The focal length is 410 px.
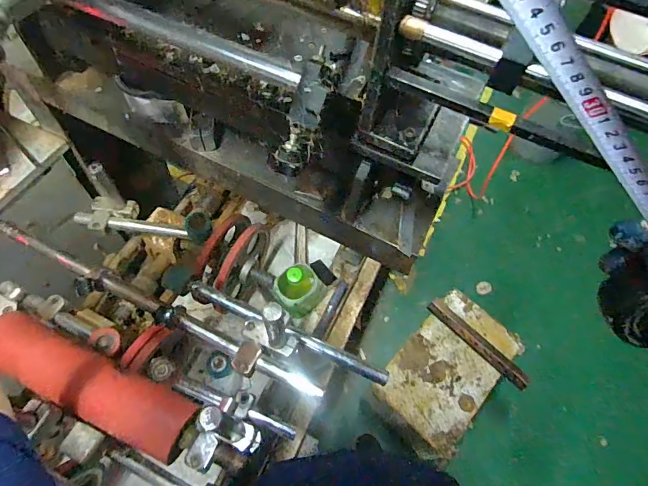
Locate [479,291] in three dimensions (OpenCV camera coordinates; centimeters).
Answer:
(69.7, 21.8, 182.7)

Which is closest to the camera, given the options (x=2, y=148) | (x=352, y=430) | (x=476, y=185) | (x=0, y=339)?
(x=0, y=339)

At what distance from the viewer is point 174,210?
898mm

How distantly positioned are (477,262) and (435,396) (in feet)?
2.448

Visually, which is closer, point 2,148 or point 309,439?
point 2,148

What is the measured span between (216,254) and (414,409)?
85.1 cm

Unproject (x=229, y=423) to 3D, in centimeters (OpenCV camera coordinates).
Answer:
(-12.8, 24.4, 55.8)

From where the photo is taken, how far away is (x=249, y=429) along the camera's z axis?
56.8cm

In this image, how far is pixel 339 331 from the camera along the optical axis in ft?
3.367

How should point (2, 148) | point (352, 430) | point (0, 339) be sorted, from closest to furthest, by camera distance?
1. point (0, 339)
2. point (2, 148)
3. point (352, 430)

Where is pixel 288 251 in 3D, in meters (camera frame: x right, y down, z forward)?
(-0.095, 0.023, 1.096)

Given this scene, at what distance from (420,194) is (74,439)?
1.869ft

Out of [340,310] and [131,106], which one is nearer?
[131,106]

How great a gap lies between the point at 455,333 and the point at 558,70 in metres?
1.316

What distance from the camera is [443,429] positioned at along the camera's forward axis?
1.268 m

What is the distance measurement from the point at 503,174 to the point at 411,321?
0.810m

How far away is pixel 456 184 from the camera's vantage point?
201.8 centimetres

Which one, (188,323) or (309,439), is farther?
(309,439)

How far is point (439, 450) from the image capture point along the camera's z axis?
1.239 m

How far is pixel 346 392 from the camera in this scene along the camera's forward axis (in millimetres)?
1464

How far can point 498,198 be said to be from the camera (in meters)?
1.913

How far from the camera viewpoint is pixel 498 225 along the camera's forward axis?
187.3 centimetres

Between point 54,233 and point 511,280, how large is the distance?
1690 mm
